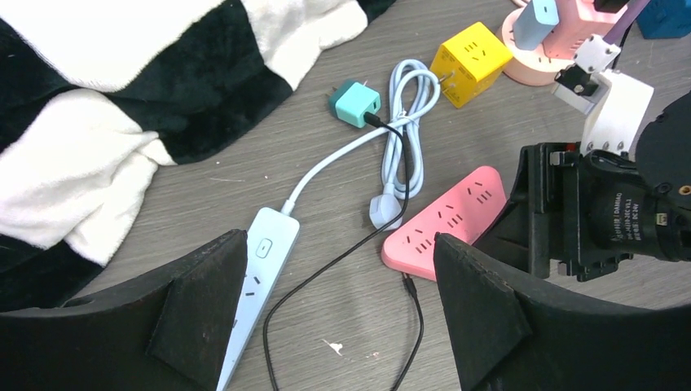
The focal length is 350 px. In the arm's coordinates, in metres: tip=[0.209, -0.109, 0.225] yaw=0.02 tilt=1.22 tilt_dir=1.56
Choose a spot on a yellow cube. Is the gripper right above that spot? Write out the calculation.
Yellow cube: pixel (473, 56)
Where the gripper would land: (326, 288)
Error right in the picture ≈ 0.153 m
Error up in the picture ≈ 0.238 m
Picture right, in the arm's axes = (cos(yaw), sin(yaw)) = (cos(0.02), sin(0.02)) = (1.000, 0.020)
Picture up, in the arm's axes = (-sin(yaw), cos(yaw)) = (-0.020, 1.000)
Move = error right × picture right + error up × picture up = 0.153 × (1.000, 0.020) + 0.238 × (-0.020, 1.000) = (0.148, 0.241) m
New position = tip + move = (0.209, -0.109) + (0.148, 0.241) = (0.357, 0.132) m
Length of the move = √(0.148² + 0.241²) = 0.283 m
Lined up (within 0.02 m)? 0.283 ≥ 0.02, so no
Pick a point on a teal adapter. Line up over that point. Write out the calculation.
Teal adapter: pixel (356, 99)
Where the gripper would land: (326, 288)
Error right in the picture ≈ 0.028 m
Error up in the picture ≈ 0.196 m
Picture right, in the arm's axes = (cos(yaw), sin(yaw)) = (cos(0.02), sin(0.02)) = (1.000, 0.020)
Picture up, in the arm's axes = (-sin(yaw), cos(yaw)) = (-0.020, 1.000)
Move = error right × picture right + error up × picture up = 0.028 × (1.000, 0.020) + 0.196 × (-0.020, 1.000) = (0.024, 0.197) m
New position = tip + move = (0.209, -0.109) + (0.024, 0.197) = (0.233, 0.088) m
Length of the move = √(0.024² + 0.197²) = 0.198 m
Lined up to begin with (within 0.02 m)? 0.198 ≥ 0.02, so no
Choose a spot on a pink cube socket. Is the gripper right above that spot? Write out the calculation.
Pink cube socket: pixel (583, 22)
Where the gripper would land: (326, 288)
Error right in the picture ≈ 0.266 m
Error up in the picture ≈ 0.267 m
Picture right, in the arm's axes = (cos(yaw), sin(yaw)) = (cos(0.02), sin(0.02)) = (1.000, 0.020)
Picture up, in the arm's axes = (-sin(yaw), cos(yaw)) = (-0.020, 1.000)
Move = error right × picture right + error up × picture up = 0.266 × (1.000, 0.020) + 0.267 × (-0.020, 1.000) = (0.261, 0.272) m
New position = tip + move = (0.209, -0.109) + (0.261, 0.272) = (0.470, 0.163) m
Length of the move = √(0.261² + 0.272²) = 0.377 m
Lined up (within 0.02 m)? 0.377 ≥ 0.02, so no
